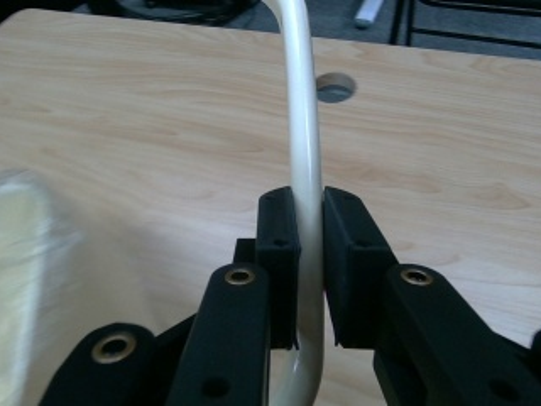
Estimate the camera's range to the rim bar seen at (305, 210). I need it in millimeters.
~96 millimeters.
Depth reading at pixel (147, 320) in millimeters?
~280 millimeters.
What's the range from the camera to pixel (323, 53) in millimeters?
~431 millimeters.
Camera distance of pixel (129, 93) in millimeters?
~437 millimeters.
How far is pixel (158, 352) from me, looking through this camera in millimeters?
~62 millimeters.
